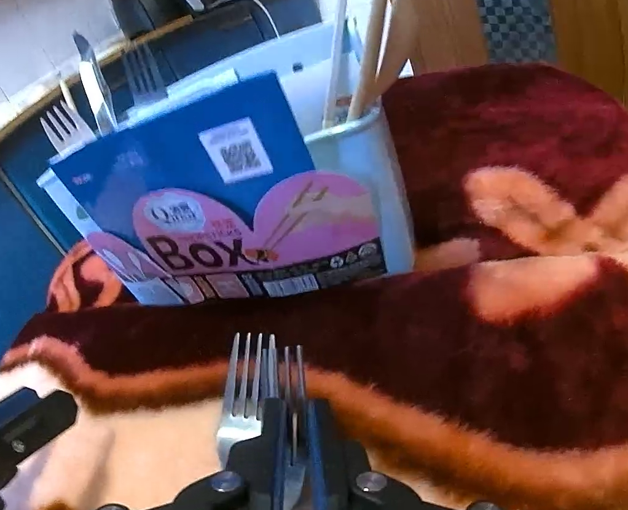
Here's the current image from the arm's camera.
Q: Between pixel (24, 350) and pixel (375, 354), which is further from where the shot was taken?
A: pixel (24, 350)
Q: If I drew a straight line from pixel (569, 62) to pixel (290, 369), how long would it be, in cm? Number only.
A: 140.1
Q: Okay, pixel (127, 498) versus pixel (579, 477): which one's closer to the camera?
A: pixel (579, 477)
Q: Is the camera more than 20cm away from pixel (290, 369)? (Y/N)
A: N.
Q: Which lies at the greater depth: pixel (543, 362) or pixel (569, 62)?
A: pixel (569, 62)
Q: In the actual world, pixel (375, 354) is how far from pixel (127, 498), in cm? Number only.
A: 12.6
